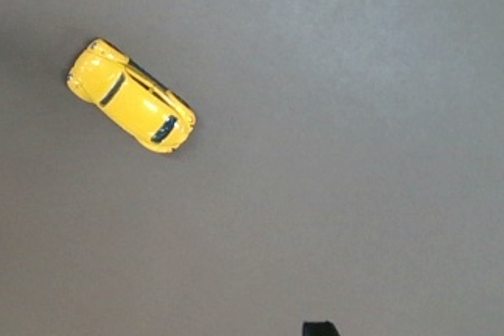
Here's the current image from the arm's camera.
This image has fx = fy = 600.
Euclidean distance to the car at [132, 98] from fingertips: 11.3 inches
